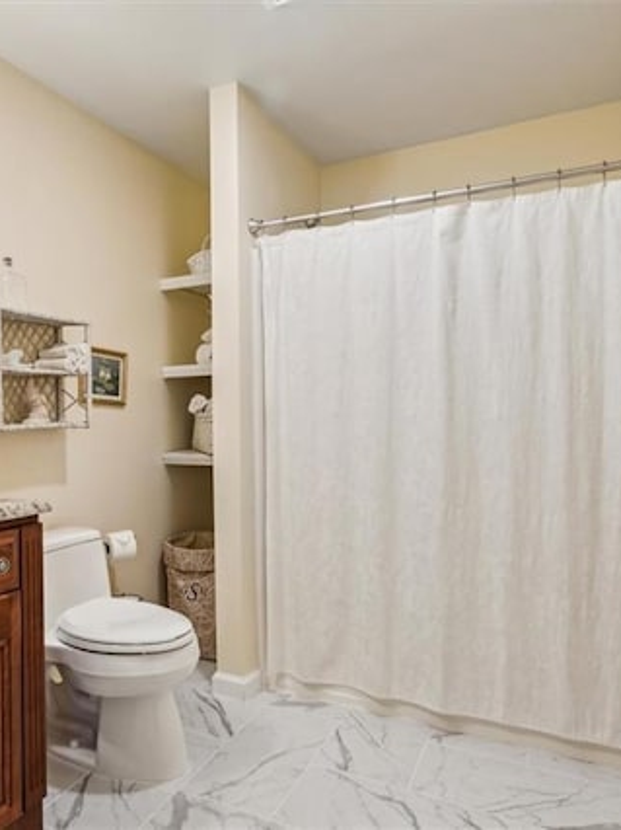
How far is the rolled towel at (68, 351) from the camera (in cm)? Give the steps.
Edge pixels: (39, 351), (91, 350)
Real size ≈ 18.3 cm
Size in the image = sqrt((91 - 39)^2 + (351 - 350)^2) = 52 px
Focal length ≈ 630 px
Depth = focal length * real size / size in the image = 630 * 18.3 / 52 = 221.7 cm
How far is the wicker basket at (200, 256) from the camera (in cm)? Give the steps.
Edge pixels: (207, 234), (207, 274)
Real size ≈ 17.8 cm
Size in the image = 274 - 234 = 40 px
Depth = focal length * real size / size in the image = 630 * 17.8 / 40 = 280.4 cm
